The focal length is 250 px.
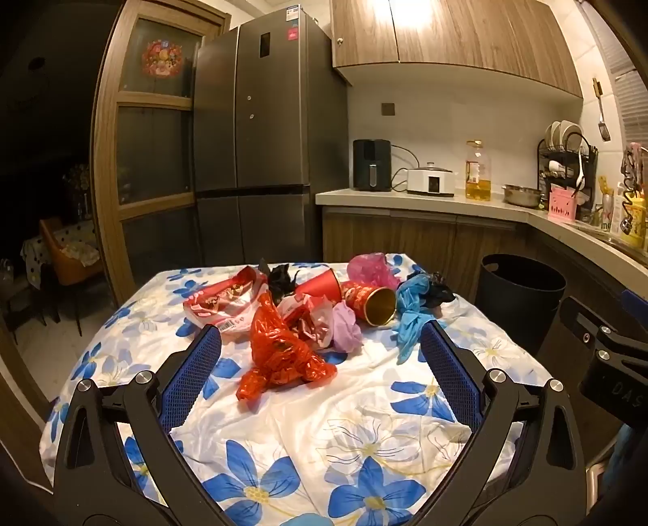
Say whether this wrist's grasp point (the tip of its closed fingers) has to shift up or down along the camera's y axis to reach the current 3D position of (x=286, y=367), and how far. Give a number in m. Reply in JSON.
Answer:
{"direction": "down", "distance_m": 0.087}

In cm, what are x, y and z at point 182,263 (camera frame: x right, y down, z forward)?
(-84.9, 3.5, 134.7)

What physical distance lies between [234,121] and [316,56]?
0.524 m

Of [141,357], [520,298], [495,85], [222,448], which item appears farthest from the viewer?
[495,85]

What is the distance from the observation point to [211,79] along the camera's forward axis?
3.249 feet

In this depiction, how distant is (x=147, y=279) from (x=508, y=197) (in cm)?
207.7

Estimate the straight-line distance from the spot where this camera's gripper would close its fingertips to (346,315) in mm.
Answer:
211

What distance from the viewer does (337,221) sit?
113.6 cm

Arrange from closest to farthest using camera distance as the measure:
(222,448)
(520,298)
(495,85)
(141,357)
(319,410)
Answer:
(222,448)
(319,410)
(141,357)
(520,298)
(495,85)

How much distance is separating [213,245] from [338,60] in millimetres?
1275

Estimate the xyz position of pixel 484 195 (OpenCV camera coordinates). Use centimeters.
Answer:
(89.3, -34.0, 110.1)

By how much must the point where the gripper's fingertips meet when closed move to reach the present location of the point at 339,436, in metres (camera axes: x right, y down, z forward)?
(0.019, 0.151, 0.076)

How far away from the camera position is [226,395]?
9.30 inches

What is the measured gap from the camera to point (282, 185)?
103.5 centimetres

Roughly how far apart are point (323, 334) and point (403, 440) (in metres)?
0.164

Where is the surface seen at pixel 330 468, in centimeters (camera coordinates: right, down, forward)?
(0.9, 20.0, 17.0)

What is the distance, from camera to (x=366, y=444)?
197mm

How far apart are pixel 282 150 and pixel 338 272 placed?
2.125 ft

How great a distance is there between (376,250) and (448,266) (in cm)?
34.5

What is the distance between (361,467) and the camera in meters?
0.171

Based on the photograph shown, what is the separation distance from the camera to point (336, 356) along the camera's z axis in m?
0.324

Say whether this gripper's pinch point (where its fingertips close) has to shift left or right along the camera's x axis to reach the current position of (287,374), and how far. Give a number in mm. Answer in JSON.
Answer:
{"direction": "left", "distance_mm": 37}

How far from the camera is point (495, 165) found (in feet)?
3.889

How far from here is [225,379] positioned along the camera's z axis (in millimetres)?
262

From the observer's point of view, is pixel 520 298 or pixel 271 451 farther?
pixel 520 298

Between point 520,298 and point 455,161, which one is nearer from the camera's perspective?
point 520,298
